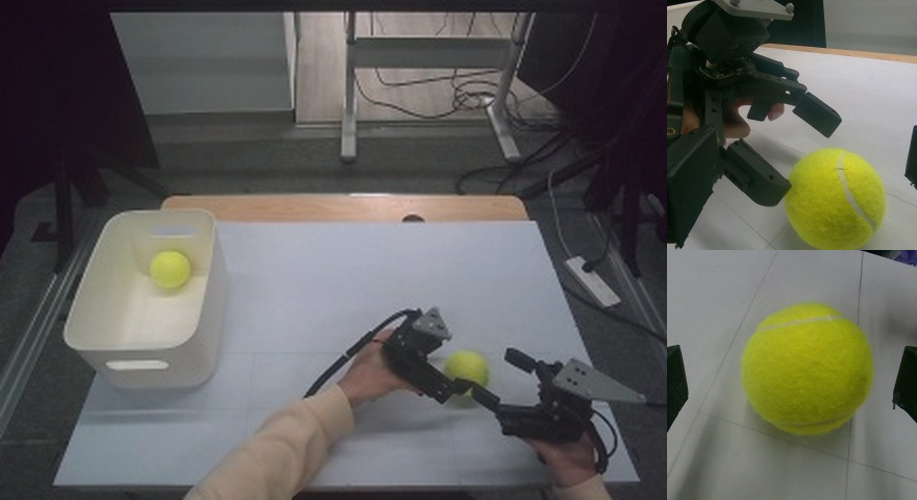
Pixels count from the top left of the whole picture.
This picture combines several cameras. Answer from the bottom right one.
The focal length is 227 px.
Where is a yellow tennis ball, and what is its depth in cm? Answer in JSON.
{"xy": [808, 368], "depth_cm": 8.9}
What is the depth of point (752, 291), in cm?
19.9
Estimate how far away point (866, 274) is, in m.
0.247
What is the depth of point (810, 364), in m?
0.089
